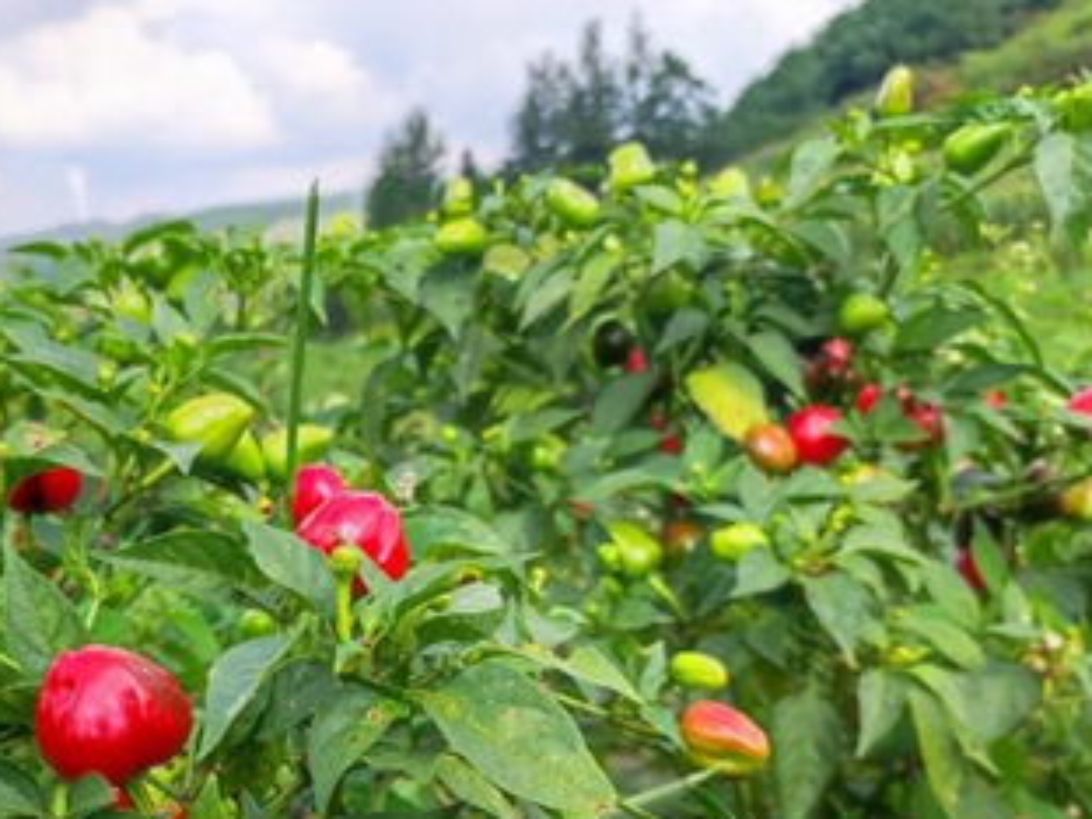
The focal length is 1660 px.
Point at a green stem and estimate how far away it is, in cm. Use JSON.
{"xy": [302, 330], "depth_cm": 43.8}
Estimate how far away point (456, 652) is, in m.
0.42
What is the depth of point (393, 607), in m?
0.40
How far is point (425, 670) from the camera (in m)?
0.42
